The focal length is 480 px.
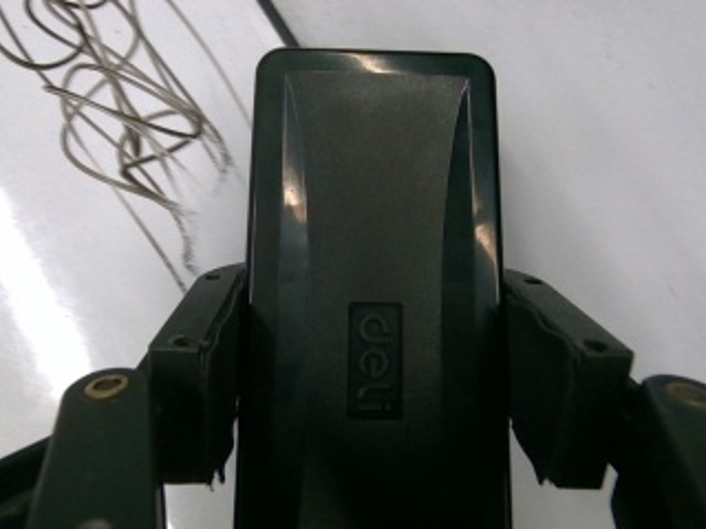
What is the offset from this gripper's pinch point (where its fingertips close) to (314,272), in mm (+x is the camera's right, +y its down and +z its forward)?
(-7, -7, -34)

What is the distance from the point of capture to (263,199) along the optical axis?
8.1 cm

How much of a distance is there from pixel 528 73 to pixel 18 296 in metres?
0.144

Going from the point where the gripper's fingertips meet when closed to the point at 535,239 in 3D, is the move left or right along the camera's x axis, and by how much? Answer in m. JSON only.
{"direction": "right", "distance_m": 0.047}

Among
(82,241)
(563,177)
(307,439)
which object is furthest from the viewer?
(563,177)

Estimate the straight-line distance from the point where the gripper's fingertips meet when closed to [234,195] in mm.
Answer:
39

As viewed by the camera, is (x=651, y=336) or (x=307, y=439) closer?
(x=307, y=439)

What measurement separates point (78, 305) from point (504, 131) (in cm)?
11.8

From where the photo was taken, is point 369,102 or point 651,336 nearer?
point 369,102

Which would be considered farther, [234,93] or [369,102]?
[234,93]

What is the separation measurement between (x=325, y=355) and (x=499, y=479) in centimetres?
3.4

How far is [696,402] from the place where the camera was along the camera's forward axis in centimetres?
6.3

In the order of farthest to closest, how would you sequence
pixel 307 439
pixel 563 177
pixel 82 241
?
pixel 563 177, pixel 82 241, pixel 307 439

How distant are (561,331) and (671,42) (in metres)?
0.125

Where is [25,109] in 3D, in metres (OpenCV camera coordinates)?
(-0.082, -0.039, 0.113)

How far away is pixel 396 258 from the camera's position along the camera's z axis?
0.263 feet

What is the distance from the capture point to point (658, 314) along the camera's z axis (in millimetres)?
132

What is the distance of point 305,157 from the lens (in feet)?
0.268

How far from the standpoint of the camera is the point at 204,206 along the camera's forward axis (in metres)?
0.115

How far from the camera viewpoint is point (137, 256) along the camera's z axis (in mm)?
111

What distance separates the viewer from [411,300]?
0.079 meters

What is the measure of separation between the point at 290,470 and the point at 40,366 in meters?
0.070

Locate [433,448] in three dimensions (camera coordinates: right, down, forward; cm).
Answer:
(1.2, 2.9, 7.6)

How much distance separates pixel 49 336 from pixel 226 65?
0.262ft

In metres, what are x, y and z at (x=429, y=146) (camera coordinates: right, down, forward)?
(0.013, -0.020, 0.084)

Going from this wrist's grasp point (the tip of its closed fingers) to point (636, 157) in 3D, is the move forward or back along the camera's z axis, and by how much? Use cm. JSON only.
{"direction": "forward", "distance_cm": 2.6}

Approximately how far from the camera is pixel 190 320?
2.73 inches
